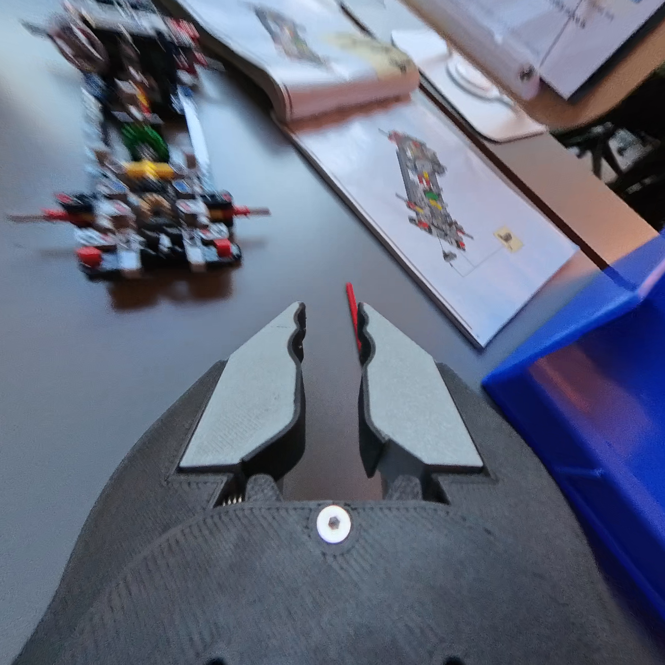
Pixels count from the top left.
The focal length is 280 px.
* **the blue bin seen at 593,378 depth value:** 23 cm.
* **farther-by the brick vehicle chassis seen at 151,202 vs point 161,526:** 11 cm.
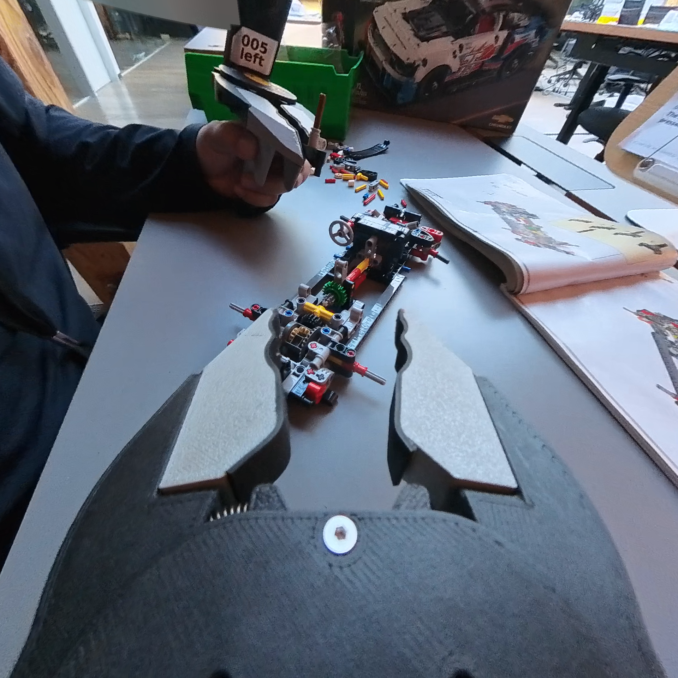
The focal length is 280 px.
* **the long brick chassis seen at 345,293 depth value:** 22 cm.
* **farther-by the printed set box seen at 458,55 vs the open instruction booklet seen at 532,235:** 26 cm.
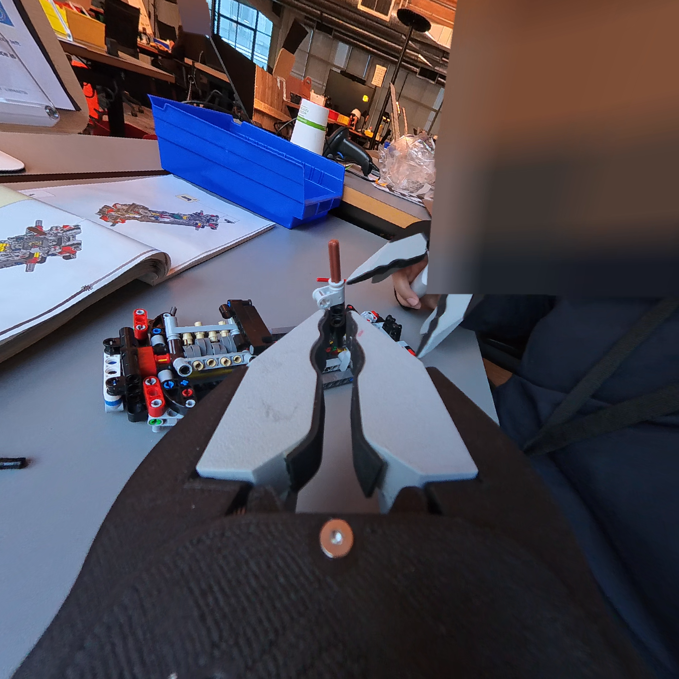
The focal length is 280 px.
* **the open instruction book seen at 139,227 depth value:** 32 cm.
